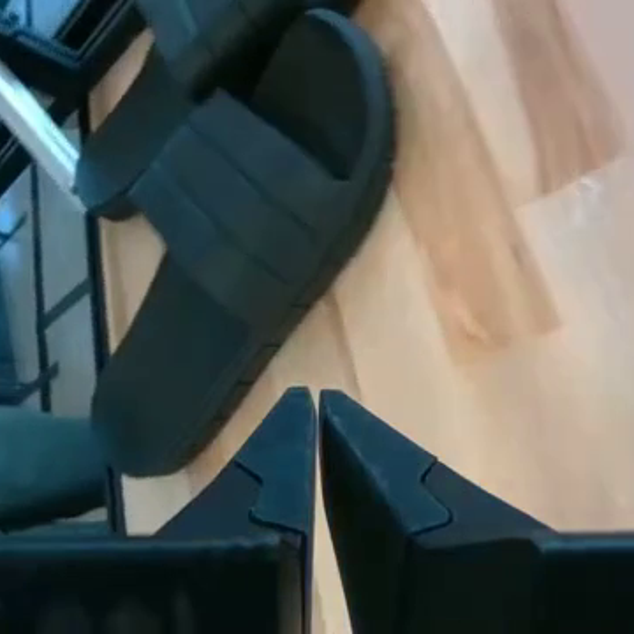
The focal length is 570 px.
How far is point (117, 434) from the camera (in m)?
0.338
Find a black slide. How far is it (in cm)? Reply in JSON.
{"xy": [259, 192], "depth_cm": 25.2}
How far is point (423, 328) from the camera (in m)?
0.241
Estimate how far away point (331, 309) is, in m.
0.275
